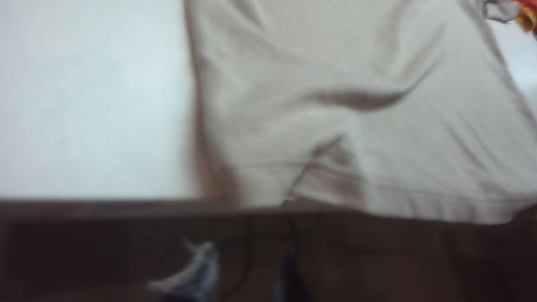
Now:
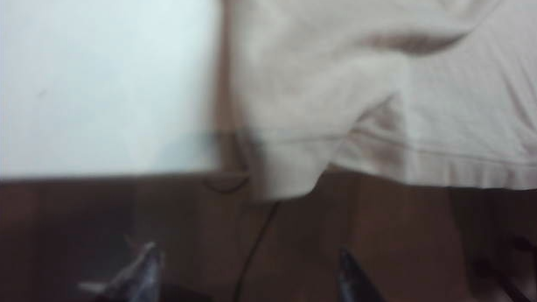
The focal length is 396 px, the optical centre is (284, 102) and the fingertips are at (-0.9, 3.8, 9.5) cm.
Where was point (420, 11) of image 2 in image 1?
[358, 76]
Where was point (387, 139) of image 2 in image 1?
[343, 174]
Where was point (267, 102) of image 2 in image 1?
[234, 139]
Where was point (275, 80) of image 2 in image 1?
[240, 124]
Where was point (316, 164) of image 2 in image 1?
[280, 183]
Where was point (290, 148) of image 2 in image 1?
[255, 170]
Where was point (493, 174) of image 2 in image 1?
[454, 209]
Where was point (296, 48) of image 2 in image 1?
[255, 102]
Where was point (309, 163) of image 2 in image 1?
[273, 182]
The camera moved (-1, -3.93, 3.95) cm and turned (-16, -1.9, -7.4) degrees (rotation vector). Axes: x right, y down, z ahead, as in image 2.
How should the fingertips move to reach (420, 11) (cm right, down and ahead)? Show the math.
In image 1: (358, 76)
Lens distortion: small
With the camera's turn undone = (358, 76) rotated by (16, 1.9, 7.4) degrees = (387, -29)
Disparity in y = -29 − 11 = -40 px
Pixels from centre = -29 − 102 = -131 px
Depth = (focal length × move down − pixels from centre × move ahead) / disparity = (396 × (-3.93) − (-131) × 3.95) / (-40) = (-1556.28 − (-517.45)) / (-40) = -1038.83 / (-40) = 26.0 cm
Right of the camera = (x − centre x) × depth / focal length = (420 − 284) × 26.0 / 396 = 8.9 cm
Down from the camera = (y − centre y) × depth / focal length = (11 − 102) × 26.0 / 396 = -6.0 cm
Offset = (right, down, depth) − fingertips = (8.9, -6.0, 26.0) − (-0.9, 3.8, 9.5) = (9.8, -9.8, 16.5) cm
Between the fingers? no
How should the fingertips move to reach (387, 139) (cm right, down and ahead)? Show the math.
In image 1: (343, 174)
Lens distortion: small
With the camera's turn undone = (343, 174) rotated by (16, 1.9, 7.4) degrees = (353, 71)
Disparity in y = 71 − 139 = -68 px
Pixels from centre = 71 − 102 = -31 px
Depth = (focal length × move down − pixels from centre × move ahead) / disparity = (396 × (-3.93) − (-31) × 3.95) / (-68) = (-1556.28 − (-122.45)) / (-68) = -1433.83 / (-68) = 21.1 cm
Right of the camera = (x − centre x) × depth / focal length = (387 − 284) × 21.1 / 396 = 5.5 cm
Down from the camera = (y − centre y) × depth / focal length = (139 − 102) × 21.1 / 396 = 2.0 cm
Offset = (right, down, depth) − fingertips = (5.5, 2.0, 21.1) − (-0.9, 3.8, 9.5) = (6.4, -1.8, 11.6) cm
Between the fingers? no
